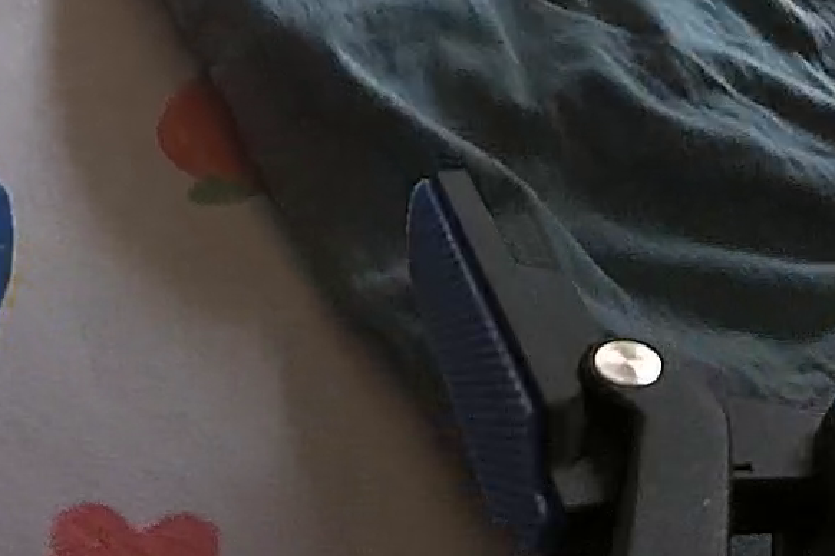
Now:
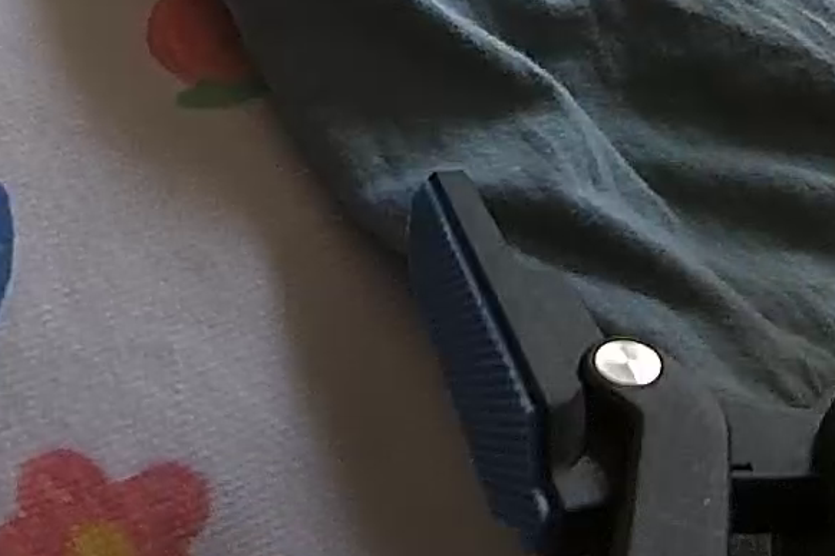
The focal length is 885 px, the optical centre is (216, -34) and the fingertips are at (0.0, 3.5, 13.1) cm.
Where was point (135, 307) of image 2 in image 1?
[152, 377]
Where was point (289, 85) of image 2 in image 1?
[286, 184]
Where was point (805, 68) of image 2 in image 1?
[758, 162]
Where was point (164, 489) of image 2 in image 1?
[179, 536]
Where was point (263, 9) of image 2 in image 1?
[262, 114]
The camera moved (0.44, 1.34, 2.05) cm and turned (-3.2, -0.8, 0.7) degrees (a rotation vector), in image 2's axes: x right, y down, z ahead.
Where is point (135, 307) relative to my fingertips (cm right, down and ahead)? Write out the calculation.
Same point in image 1: (152, 377)
Lens distortion: large, but it mostly cancels out here
Without the rotation = (152, 377) rotated by (3.2, 0.8, -0.7) degrees = (170, 319)
Parallax in x = 170 - 135 = 35 px
Pixels from centre = 170 - 216 = -46 px
Depth = (focal length · move right - pixels from centre · move ahead) / parallax = (885 · 0.44 - (-46) · 2.05) / 35 = (389.4 - (-94.3)) / 35 = 483.7 / 35 = 13.8 cm
Right of the camera ≈ -1.3 cm
Down from the camera ≈ 5.6 cm
From the fingertips = (right, down, depth) - fingertips = (-1.3, 5.6, 13.8) - (0.0, 3.5, 13.1) = (-1.3, 2.1, 0.7) cm
Would the fingertips close on that exact spot? no
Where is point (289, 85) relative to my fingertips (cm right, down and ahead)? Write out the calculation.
Same point in image 1: (286, 184)
Lens distortion: too large to triangulate
Estimated depth ≈ 16.4 cm
Right of the camera = (x - centre x) · depth / focal length = (289 - 216) · 16.4 / 885 = 1.4 cm
Down from the camera = (y - centre y) · depth / focal length = (85 - (-34)) · 16.4 / 885 = 2.2 cm
From the fingertips = (right, down, depth) - fingertips = (1.4, 2.2, 16.4) - (0.0, 3.5, 13.1) = (1.4, -1.3, 3.3) cm
Would the fingertips close on that exact spot? no
